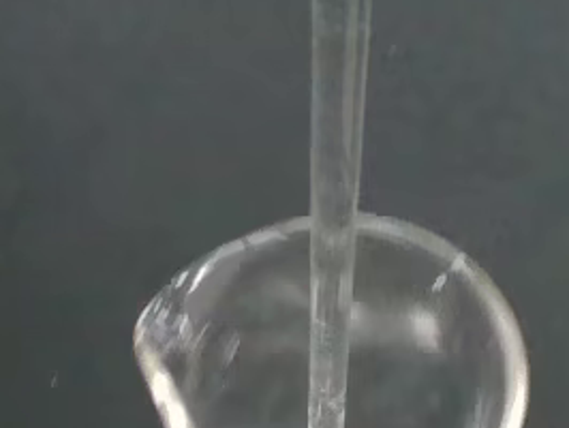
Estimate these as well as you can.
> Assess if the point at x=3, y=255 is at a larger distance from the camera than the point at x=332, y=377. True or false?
true
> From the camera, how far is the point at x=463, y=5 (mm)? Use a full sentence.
The estimated depth of the point at x=463, y=5 from the camera is 436 mm.
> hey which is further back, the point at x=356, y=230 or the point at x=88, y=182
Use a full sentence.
Depth comparison of the point at x=356, y=230 and the point at x=88, y=182: the farther is the point at x=88, y=182.
